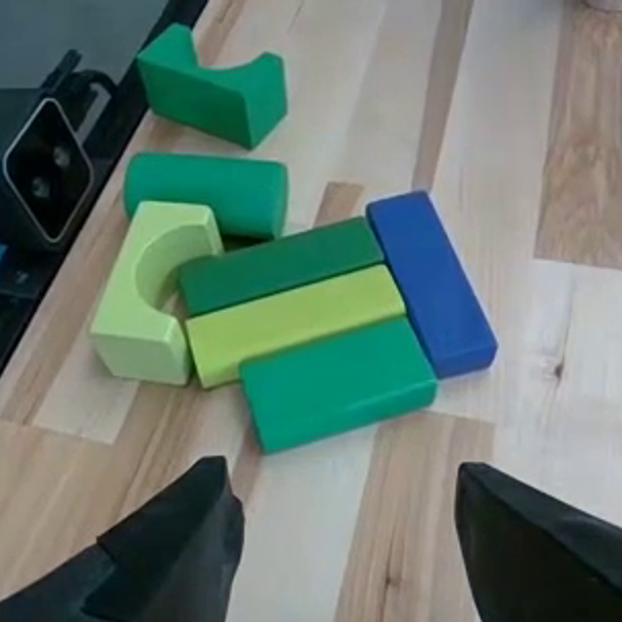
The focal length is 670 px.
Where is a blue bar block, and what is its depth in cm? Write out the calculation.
Location: (448, 319)
Edge pixels: (403, 297), (463, 269)
Size in the image = √((463 - 403)² + (297 - 269)²) = 66 px
Physical size ≈ 2.4 cm
Depth = focal length · physical size / size in the image = 670 · 2.4 / 66 = 24.4 cm
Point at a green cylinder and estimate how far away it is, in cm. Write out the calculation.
Location: (239, 185)
Edge pixels: (126, 186), (285, 202)
Size in the image = √((285 - 126)² + (202 - 186)²) = 160 px
Physical size ≈ 6.2 cm
Depth = focal length · physical size / size in the image = 670 · 6.2 / 160 = 26.0 cm
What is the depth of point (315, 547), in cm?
20.6
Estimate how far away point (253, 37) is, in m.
0.342
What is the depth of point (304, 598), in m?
0.199
